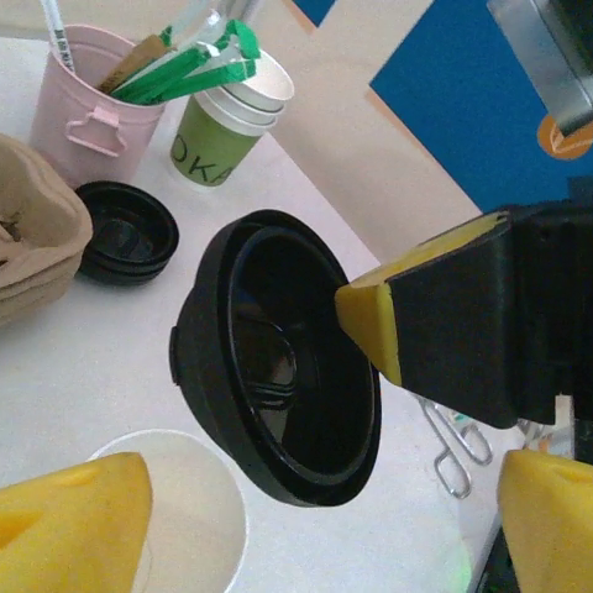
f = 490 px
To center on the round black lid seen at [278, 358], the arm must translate left.
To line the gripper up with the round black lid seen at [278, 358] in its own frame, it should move 1.5 centimetres left and 2.1 centimetres down.
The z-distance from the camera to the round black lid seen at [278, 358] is 16.9 centimetres.
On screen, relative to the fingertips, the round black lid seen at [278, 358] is higher.
